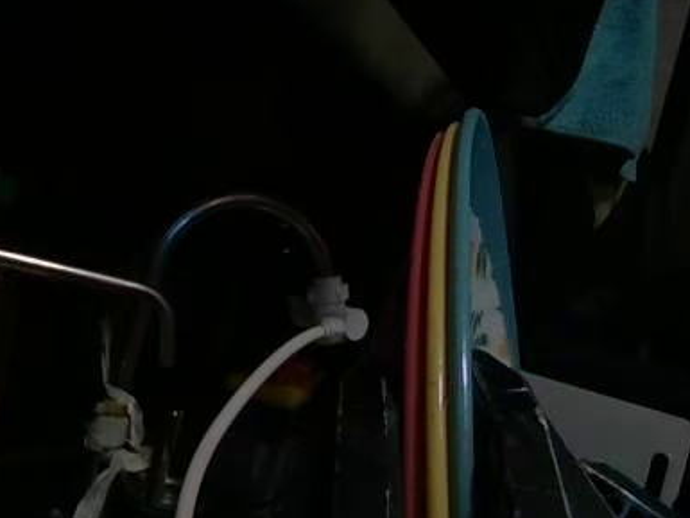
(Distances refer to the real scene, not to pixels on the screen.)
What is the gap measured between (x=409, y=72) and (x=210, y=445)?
55.5 cm

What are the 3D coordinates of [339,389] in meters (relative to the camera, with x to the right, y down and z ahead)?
(-0.001, 0.016, 0.086)

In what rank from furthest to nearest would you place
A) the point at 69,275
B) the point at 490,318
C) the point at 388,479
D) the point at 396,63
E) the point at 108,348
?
the point at 396,63
the point at 108,348
the point at 69,275
the point at 490,318
the point at 388,479

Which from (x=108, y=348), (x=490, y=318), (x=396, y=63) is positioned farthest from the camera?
(x=396, y=63)

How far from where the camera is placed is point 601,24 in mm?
497

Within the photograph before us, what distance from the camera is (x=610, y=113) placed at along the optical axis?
56.6cm

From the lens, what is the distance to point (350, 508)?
0.069 m

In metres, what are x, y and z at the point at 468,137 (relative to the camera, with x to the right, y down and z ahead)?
(0.020, -0.019, 0.116)

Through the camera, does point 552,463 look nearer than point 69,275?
Yes

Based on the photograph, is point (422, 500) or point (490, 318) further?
point (490, 318)

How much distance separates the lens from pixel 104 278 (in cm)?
35.6

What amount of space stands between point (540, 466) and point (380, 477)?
1.7cm

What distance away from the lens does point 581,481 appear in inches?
2.84

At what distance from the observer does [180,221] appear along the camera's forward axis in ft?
1.809

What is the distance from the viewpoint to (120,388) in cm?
58.6

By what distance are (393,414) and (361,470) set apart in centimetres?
1.0

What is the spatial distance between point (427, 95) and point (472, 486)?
0.886m

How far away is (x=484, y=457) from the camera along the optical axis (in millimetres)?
78

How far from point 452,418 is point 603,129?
541mm

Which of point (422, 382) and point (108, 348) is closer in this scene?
point (422, 382)

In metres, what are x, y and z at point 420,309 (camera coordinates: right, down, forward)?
(0.009, 0.006, 0.089)

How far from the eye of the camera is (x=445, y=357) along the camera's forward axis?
0.083 m
